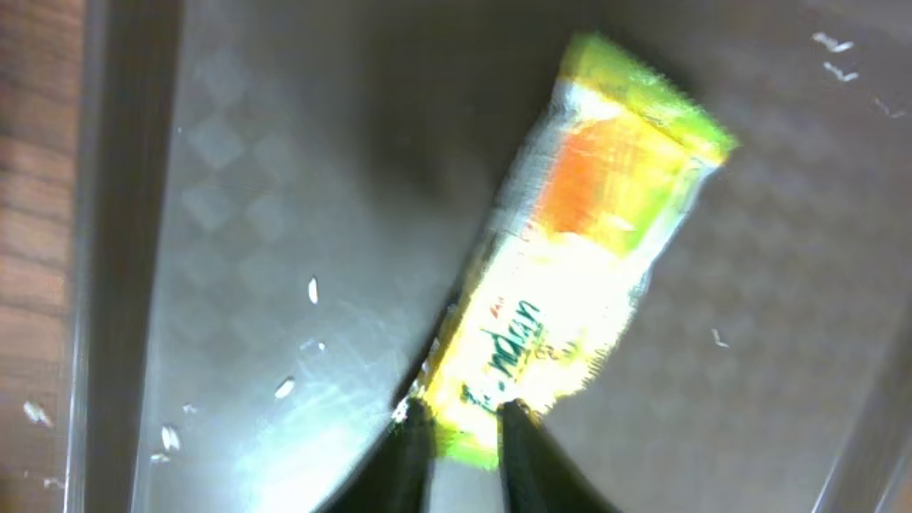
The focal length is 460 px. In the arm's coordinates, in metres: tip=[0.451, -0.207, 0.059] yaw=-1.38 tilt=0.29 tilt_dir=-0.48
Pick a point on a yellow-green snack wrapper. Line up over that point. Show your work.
Yellow-green snack wrapper: at (624, 148)
Going straight down, the gripper lands at: (422, 320)
Error right in the image: about 0.053 m
Error up in the image: about 0.056 m
Image right, in the arm's axes = (cos(yaw), sin(yaw)) = (cos(-1.38), sin(-1.38)) = (0.190, -0.982)
Image up, in the arm's axes = (-sin(yaw), cos(yaw)) = (0.982, 0.190)
Move = error right * image right + error up * image up = 0.053 * (0.190, -0.982) + 0.056 * (0.982, 0.190) = (0.065, -0.041) m
New position = tip + move = (0.451, -0.207) + (0.065, -0.041) = (0.516, -0.248) m
Length of the move = sqrt(0.065^2 + (-0.041)^2) = 0.077 m
Already lined up (within 0.02 m)? 0.077 >= 0.02, so no
